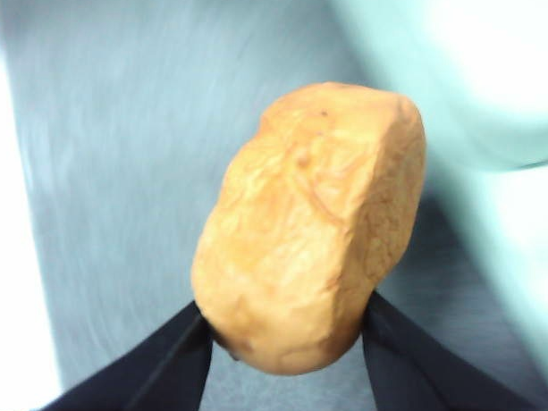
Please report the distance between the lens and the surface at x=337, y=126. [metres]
0.089 metres.
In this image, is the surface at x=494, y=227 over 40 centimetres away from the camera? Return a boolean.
False
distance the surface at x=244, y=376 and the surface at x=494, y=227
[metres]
0.131 metres.
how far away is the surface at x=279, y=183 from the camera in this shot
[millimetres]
90 millimetres.
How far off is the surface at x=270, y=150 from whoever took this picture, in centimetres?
9.6 centimetres.
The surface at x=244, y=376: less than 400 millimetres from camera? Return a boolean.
True
